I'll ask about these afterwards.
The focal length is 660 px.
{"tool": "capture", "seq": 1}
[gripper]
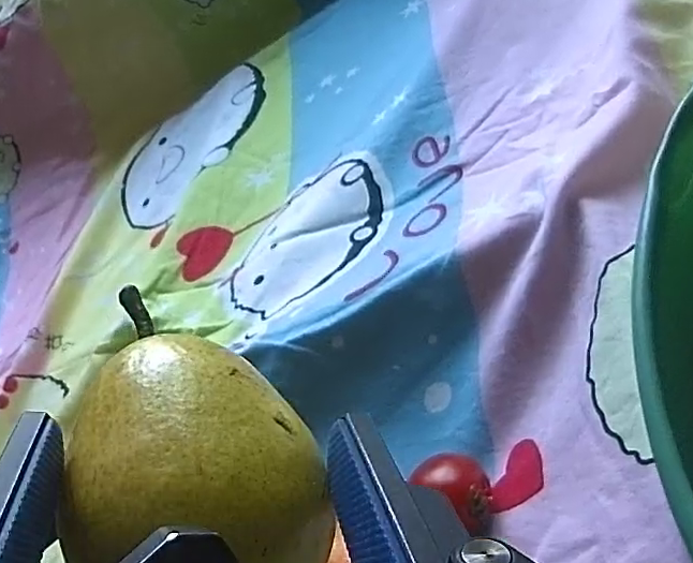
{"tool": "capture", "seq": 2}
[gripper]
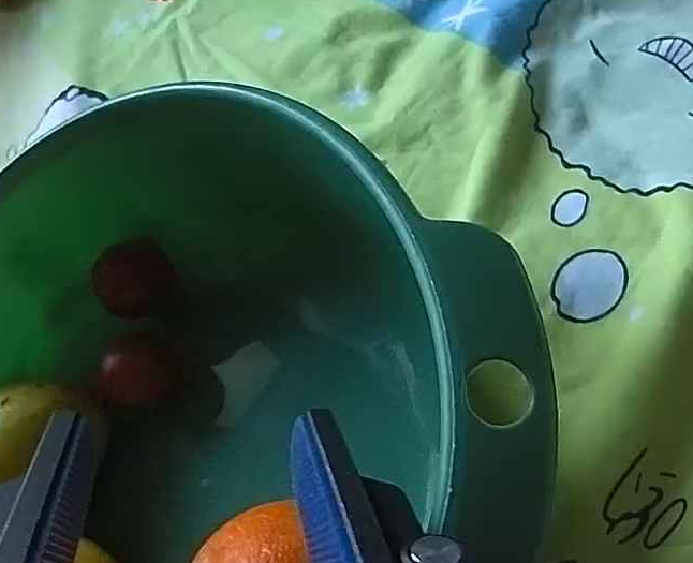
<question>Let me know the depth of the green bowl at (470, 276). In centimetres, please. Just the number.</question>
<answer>11.9</answer>
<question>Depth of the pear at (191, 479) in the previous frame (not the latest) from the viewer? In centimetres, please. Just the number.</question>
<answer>10.6</answer>
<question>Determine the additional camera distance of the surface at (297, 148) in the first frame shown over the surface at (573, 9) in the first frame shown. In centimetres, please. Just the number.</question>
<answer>10.4</answer>
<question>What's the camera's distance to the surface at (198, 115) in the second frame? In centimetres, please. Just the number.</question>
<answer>17.2</answer>
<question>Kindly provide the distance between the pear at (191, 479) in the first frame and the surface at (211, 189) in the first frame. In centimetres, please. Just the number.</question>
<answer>35.6</answer>
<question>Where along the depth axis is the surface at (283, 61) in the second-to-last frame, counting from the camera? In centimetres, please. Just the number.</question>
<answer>48.7</answer>
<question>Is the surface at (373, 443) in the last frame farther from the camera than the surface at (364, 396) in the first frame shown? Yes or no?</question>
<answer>no</answer>
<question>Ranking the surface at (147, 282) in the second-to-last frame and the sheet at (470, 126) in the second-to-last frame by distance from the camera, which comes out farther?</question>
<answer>surface at (147, 282) in the second-to-last frame</answer>
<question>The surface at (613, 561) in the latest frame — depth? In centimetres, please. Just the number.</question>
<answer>14.8</answer>
